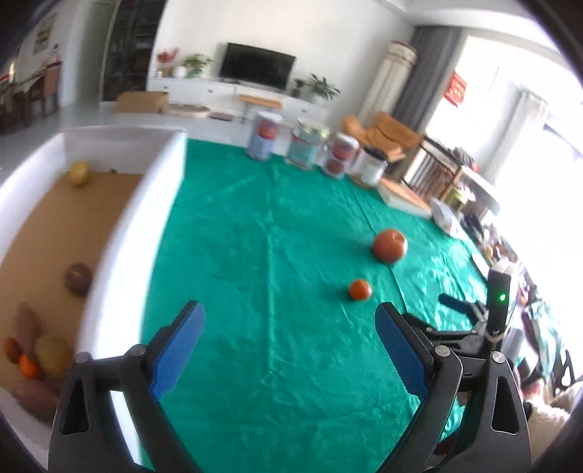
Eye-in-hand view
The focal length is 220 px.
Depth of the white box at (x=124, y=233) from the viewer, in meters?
It's 0.16 m away.

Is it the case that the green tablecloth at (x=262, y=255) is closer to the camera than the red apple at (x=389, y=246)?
yes

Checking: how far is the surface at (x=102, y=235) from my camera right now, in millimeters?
Estimated at 240 mm.

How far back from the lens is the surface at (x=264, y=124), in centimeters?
Depth: 47 cm.

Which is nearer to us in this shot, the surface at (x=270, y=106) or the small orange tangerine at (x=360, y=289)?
That's the small orange tangerine at (x=360, y=289).

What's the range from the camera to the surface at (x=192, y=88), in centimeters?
It's roughly 206 cm from the lens.

